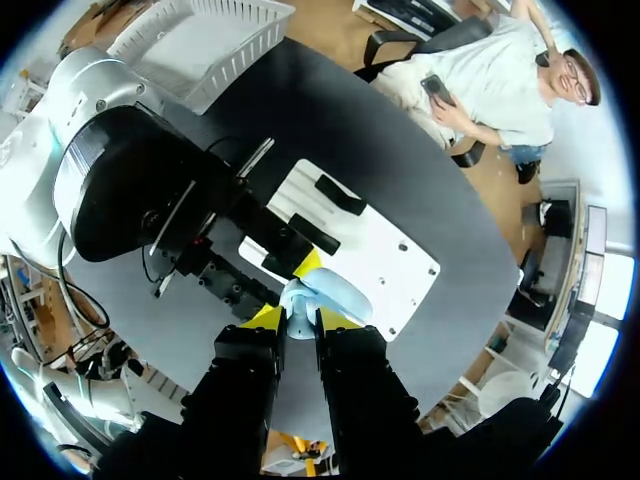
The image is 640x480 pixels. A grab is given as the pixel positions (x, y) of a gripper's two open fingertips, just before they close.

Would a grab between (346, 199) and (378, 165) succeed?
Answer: No

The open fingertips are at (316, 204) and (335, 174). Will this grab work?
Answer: Yes

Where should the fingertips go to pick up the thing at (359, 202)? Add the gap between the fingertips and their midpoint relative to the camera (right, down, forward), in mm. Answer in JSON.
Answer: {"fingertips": [[328, 209], [344, 184]], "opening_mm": 42, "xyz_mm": [38, -49, 281]}

